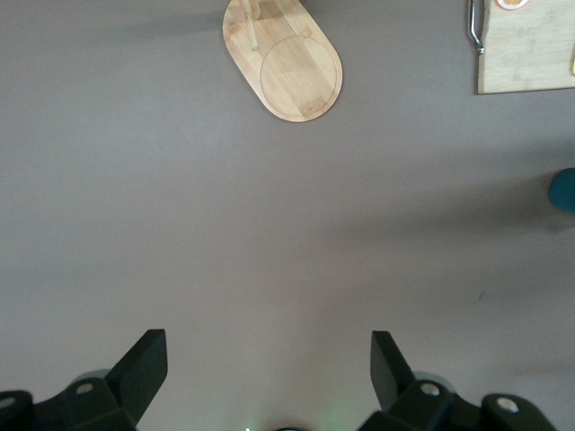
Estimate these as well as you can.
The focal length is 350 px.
Which is at a greater distance from the camera, the surface at (233, 39) or the surface at (57, 281)? Answer in a sentence.
Answer:
Of the surface at (233, 39) and the surface at (57, 281), the camera is farther from the surface at (57, 281).
What's the distance from my viewpoint to the surface at (131, 135)? Answer in a sentence.
Answer:
The distance from the camera to the surface at (131, 135) comes out to 57.2 cm.
How far is it from the surface at (118, 295) over to the surface at (41, 145)? Reply in plain English.
Answer:
Straight-line distance, the surface at (118, 295) to the surface at (41, 145): 28.8 cm.
how far apart the surface at (30, 304) and the surface at (57, 281)
Answer in a sentence.
Answer:
The Euclidean distance from the surface at (30, 304) to the surface at (57, 281) measures 7.4 cm.
Along the viewing direction, how far away is the surface at (30, 304)? Answer in a sentence.
Answer:
The surface at (30, 304) appears at a camera distance of 63.8 cm.
Work out how far the surface at (21, 274) is from the camera's viewpoint. Answer in a sentence.
Answer:
The surface at (21, 274) lies at roughly 62.6 cm from the camera.
Depth to the surface at (41, 145), please. Answer in a sentence.
Answer:
The range from the camera to the surface at (41, 145) is 57.7 cm.
